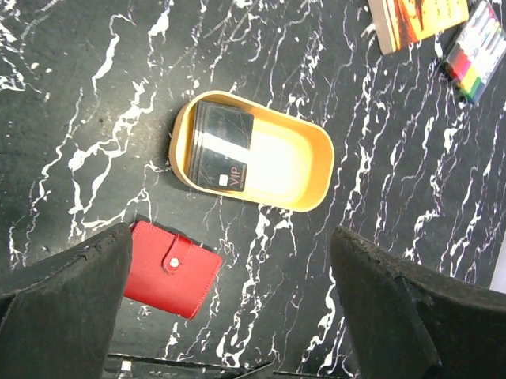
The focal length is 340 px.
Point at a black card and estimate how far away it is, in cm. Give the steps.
Position in the image: (223, 124)
Endpoints: (215, 188), (225, 106)
Apparent size = sqrt((225 - 215)**2 + (188 - 106)**2) = 83 px
Real size ~ 8.7 cm
Depth = focal length * real size / apparent size = 340 * 8.7 / 83 = 35.6 cm
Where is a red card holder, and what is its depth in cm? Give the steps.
Position in the image: (175, 268)
Endpoints: (153, 306), (181, 236)
Apparent size = sqrt((181 - 153)**2 + (306 - 236)**2) = 75 px
Real size ~ 7.9 cm
Depth = focal length * real size / apparent size = 340 * 7.9 / 75 = 35.8 cm
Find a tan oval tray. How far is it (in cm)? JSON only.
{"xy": [291, 163], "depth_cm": 42.7}
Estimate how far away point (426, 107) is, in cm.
52.9
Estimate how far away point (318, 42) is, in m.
0.434
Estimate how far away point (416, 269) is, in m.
0.095
